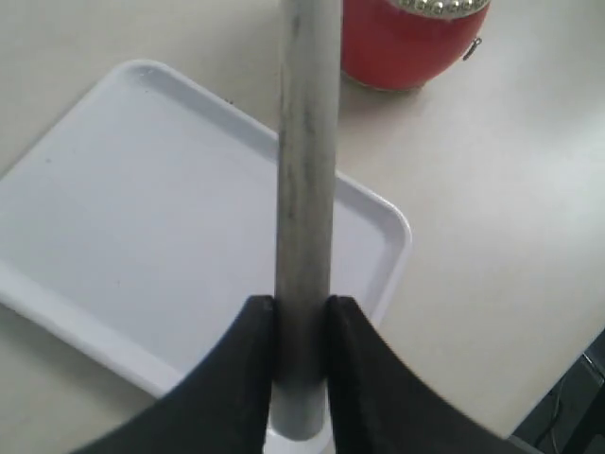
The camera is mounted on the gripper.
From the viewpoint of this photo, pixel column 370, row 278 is 0.34m away.
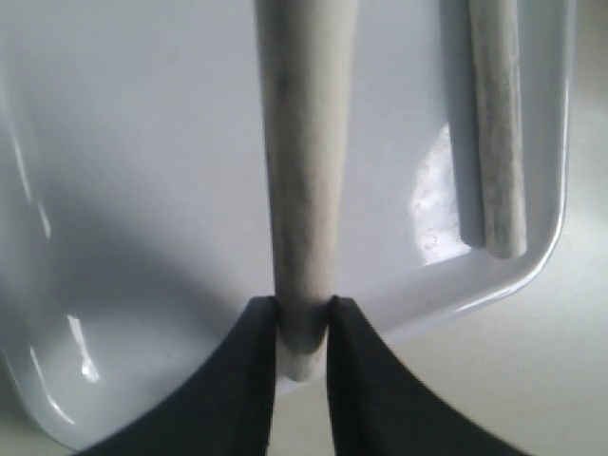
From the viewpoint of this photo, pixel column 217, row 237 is 0.14m away.
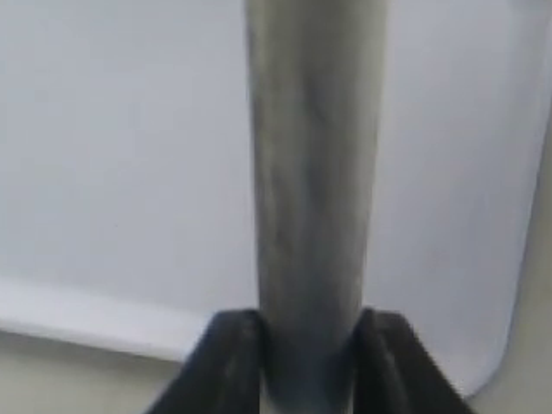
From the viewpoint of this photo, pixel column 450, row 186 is 0.35m away.
